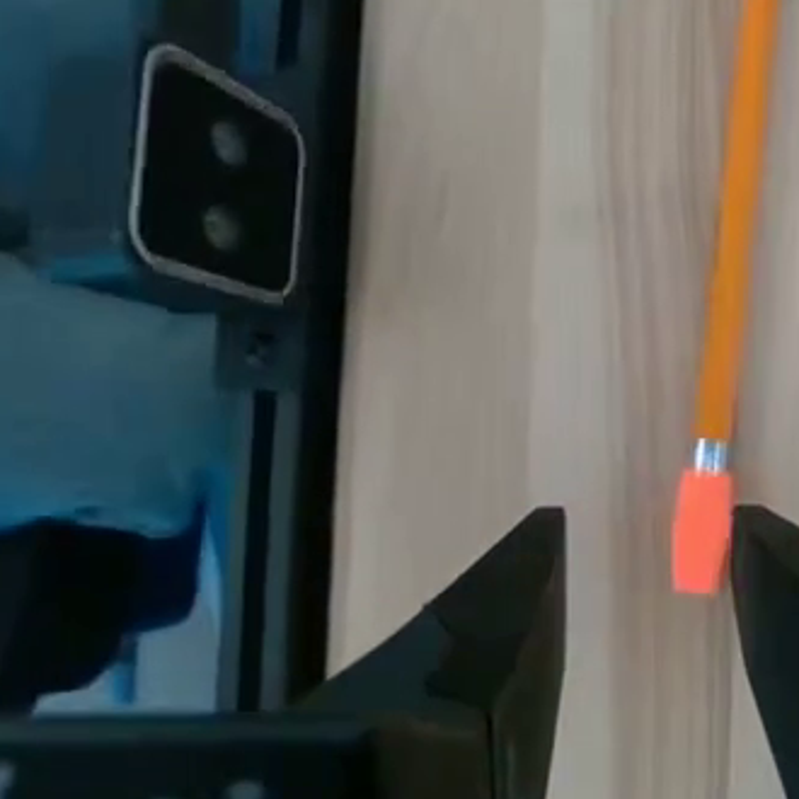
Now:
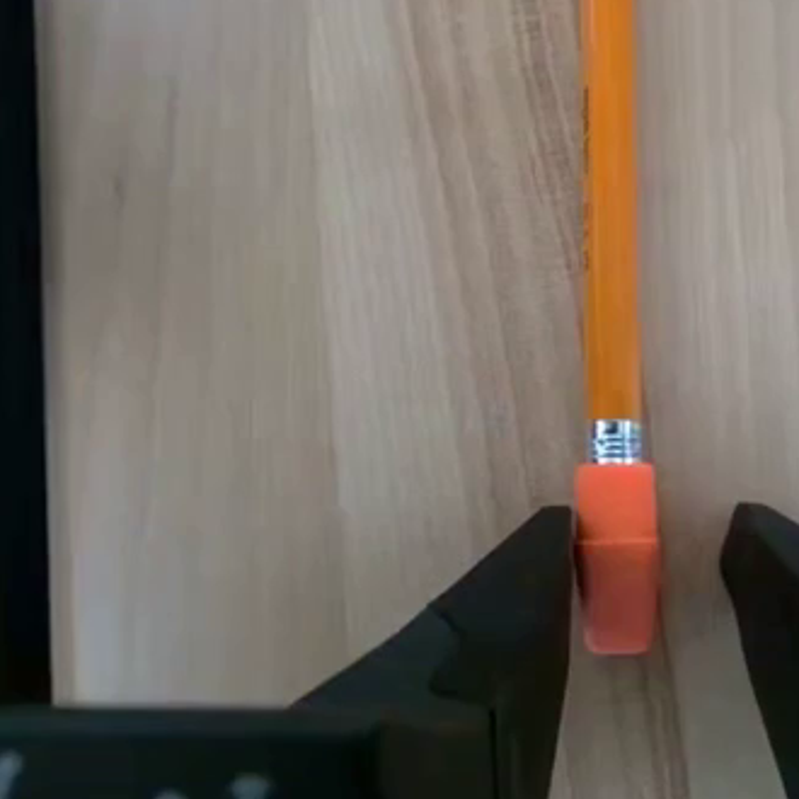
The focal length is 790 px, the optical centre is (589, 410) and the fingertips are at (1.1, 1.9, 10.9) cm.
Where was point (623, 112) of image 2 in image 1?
[744, 236]
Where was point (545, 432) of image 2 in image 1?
[668, 444]
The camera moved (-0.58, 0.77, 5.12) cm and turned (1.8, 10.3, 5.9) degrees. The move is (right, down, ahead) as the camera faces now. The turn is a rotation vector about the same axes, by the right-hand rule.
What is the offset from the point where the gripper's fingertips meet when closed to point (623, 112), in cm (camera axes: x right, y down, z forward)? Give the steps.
Match in image 1: (744, 236)
Lens distortion: small
Without the rotation = (744, 236) rotated by (-1.8, -10.3, -5.9) degrees = (583, 257)
Shift in y = 257 - 112 = 145 px
Pixels from centre = 257 - 410 = -153 px
Depth = (focal length * move down - pixels from centre * move ahead) / shift = (790 * 0.77 - (-153) * 5.12) / 145 = (608.3 - (-783.36)) / 145 = 1391.66 / 145 = 9.6 cm
Right of the camera = (x - centre x) * depth / focal length = (623 - 589) * 9.6 / 790 = 0.4 cm
Down from the camera = (y - centre y) * depth / focal length = (112 - 410) * 9.6 / 790 = -3.6 cm
From the fingertips = (right, down, depth) - fingertips = (0.4, -3.6, 9.6) - (1.1, 1.9, 10.9) = (-0.7, -5.5, -1.3) cm
Would closing now pinch that exact spot? no
